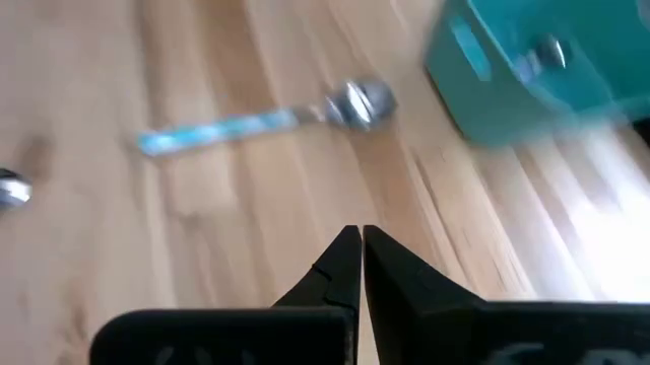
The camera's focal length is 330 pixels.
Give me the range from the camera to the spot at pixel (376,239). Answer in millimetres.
90
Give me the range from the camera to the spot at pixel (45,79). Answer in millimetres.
217
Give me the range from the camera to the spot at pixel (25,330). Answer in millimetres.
164
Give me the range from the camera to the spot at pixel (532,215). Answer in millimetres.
249
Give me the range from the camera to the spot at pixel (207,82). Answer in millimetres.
240
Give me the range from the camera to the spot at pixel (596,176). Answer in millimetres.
275
